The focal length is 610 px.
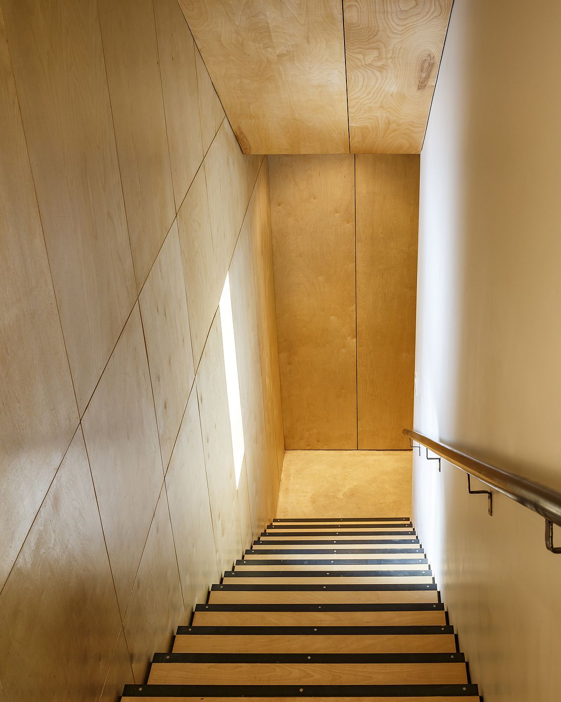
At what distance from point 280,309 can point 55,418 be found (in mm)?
6482

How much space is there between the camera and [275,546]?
535cm

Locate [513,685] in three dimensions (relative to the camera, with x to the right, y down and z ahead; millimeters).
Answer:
(782, 1125, 2051)

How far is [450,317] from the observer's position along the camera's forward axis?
3391 mm

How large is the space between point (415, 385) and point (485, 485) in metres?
2.72

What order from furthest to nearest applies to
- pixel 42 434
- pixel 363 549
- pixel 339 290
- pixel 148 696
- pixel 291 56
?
pixel 339 290 → pixel 363 549 → pixel 291 56 → pixel 148 696 → pixel 42 434

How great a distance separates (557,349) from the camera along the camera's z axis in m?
1.64

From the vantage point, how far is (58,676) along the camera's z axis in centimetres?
169

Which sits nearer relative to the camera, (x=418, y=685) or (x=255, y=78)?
(x=418, y=685)

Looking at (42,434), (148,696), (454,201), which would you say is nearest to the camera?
(42,434)

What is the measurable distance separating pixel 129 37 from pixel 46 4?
2.61ft

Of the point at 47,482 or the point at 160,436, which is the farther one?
the point at 160,436

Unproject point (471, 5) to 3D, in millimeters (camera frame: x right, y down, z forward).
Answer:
(872, -1578, 2791)

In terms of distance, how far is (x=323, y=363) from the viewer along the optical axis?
834 cm

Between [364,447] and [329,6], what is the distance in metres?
6.39

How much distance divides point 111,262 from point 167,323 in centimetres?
76

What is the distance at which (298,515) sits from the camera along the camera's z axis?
7578 mm

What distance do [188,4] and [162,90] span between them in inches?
29.1

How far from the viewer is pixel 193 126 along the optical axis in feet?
11.6

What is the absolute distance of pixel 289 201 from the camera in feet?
24.7

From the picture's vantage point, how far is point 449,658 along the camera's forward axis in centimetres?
274

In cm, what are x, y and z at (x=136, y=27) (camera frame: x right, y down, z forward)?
(-59, -134, 252)

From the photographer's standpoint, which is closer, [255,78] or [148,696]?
[148,696]
